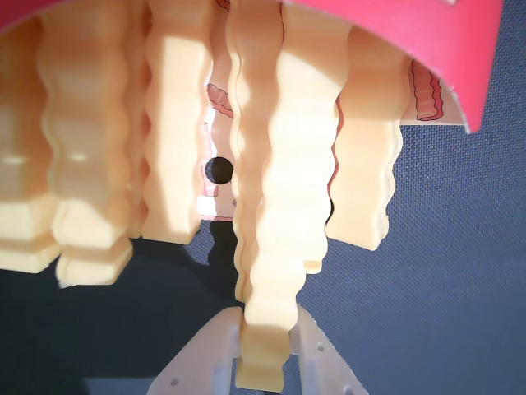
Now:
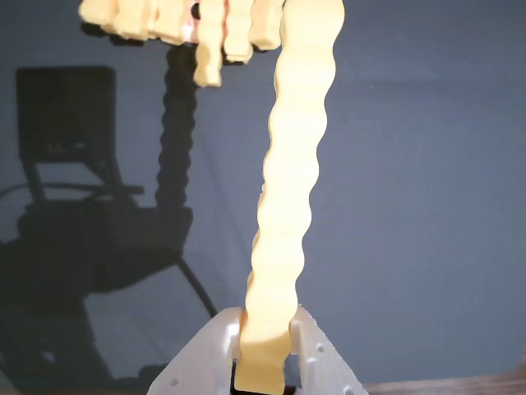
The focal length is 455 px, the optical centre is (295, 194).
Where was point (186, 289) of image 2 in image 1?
out of view
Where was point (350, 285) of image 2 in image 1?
out of view
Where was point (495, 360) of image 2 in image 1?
out of view
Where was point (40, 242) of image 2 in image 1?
out of view
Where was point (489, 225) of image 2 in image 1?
out of view
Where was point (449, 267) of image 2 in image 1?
out of view
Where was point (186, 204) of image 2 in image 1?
out of view
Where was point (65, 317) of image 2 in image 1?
out of view
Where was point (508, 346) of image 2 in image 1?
out of view
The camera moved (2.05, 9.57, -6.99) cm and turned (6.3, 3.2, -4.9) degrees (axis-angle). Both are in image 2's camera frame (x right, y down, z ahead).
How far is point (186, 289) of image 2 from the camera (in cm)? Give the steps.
In image 1: out of view, so can't triangulate
Depth ≈ 22.3 cm
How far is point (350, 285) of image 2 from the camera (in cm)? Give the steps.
In image 1: out of view, so can't triangulate
Depth ≈ 22.3 cm
